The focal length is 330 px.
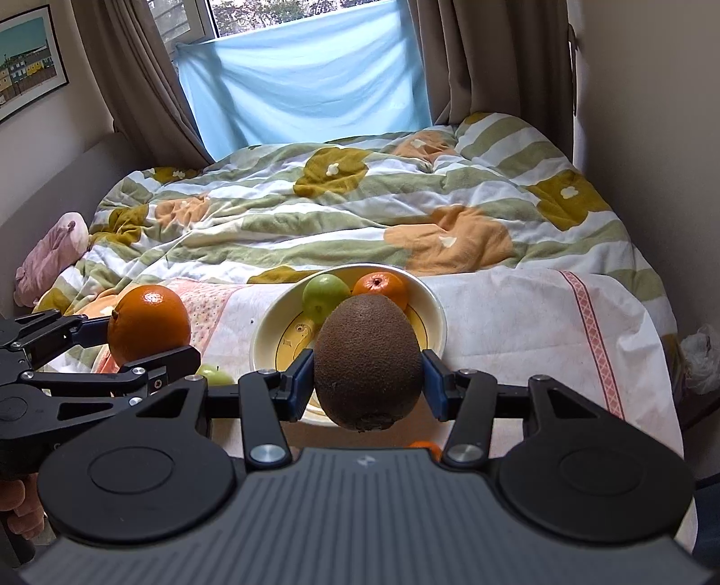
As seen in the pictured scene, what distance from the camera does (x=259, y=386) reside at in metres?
0.090

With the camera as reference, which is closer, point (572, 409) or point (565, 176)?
point (572, 409)

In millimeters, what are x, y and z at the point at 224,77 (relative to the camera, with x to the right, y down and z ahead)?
(-676, -969, 1319)

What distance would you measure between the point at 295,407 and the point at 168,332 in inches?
4.49

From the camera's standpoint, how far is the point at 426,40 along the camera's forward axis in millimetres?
982

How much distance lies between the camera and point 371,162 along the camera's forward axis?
94.5 centimetres

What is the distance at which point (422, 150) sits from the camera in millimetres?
1057

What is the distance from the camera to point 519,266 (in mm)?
633

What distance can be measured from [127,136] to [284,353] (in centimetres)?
172.2

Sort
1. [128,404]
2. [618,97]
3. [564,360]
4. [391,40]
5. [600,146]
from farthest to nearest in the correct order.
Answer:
[391,40] > [600,146] > [618,97] > [564,360] > [128,404]

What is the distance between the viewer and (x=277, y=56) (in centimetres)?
125.5

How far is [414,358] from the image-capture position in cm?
12.2

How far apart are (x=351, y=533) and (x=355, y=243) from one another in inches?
28.73

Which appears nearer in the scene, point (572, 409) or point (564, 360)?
point (572, 409)

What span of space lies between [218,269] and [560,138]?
53.78 inches

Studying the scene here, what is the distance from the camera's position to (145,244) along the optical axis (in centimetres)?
99.4

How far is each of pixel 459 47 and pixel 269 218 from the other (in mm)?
863

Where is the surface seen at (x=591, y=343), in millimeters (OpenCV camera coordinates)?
(239, 70, 289)

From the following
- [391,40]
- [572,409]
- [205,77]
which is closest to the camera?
[572,409]

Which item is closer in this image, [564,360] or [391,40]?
[564,360]

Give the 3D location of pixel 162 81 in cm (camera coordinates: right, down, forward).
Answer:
(-94.6, -91.6, 116.8)

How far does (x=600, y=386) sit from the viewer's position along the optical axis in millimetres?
252

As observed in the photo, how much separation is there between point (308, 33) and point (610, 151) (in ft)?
4.270
